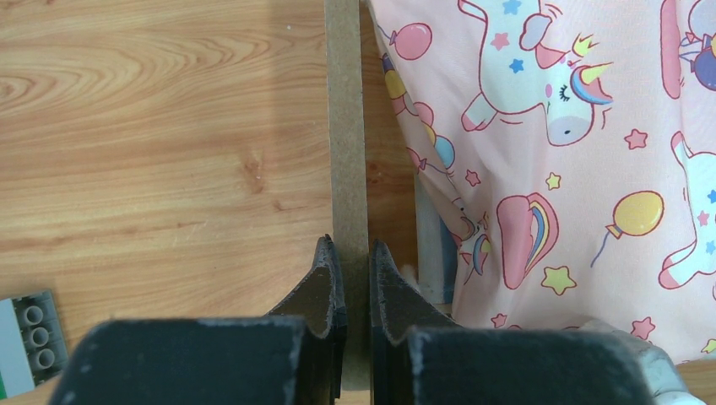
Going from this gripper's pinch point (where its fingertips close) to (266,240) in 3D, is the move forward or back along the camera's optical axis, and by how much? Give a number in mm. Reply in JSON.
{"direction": "forward", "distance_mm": 128}

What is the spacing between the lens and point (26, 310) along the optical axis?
25.2cm

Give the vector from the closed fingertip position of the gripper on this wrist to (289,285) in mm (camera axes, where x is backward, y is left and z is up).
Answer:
(-126, 56, -43)

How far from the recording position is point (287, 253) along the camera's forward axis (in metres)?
0.277

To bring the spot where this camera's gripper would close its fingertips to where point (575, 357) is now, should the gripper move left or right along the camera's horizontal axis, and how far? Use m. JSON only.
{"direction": "right", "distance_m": 0.020}

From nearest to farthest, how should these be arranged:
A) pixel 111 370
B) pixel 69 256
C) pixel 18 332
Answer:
1. pixel 111 370
2. pixel 18 332
3. pixel 69 256

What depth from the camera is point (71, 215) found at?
0.907ft

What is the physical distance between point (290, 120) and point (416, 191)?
0.112 meters

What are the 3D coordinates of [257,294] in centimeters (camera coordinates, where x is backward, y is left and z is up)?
(-27.5, 8.1, -6.7)

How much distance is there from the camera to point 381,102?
282 millimetres

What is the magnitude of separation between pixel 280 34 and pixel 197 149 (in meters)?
0.111

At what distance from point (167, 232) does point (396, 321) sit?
25.7 cm

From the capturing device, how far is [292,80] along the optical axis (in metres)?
0.282

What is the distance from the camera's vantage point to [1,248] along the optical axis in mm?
275

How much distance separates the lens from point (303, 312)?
0.258 feet

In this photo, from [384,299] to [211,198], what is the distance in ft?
0.746

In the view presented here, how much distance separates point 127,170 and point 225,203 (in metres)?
0.080

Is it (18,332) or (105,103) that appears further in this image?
(105,103)

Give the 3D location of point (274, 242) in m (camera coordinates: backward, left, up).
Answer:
(-0.277, 0.068, -0.028)

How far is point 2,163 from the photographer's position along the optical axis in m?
0.278

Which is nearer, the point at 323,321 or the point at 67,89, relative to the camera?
the point at 323,321

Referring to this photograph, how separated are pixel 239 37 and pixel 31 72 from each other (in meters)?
0.163

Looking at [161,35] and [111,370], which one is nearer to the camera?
[111,370]

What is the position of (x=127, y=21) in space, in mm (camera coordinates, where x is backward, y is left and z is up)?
(-283, 187, 145)

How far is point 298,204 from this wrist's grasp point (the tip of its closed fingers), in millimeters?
139

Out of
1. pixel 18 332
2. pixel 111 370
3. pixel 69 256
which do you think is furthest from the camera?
pixel 69 256

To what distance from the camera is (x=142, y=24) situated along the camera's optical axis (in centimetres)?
28.3
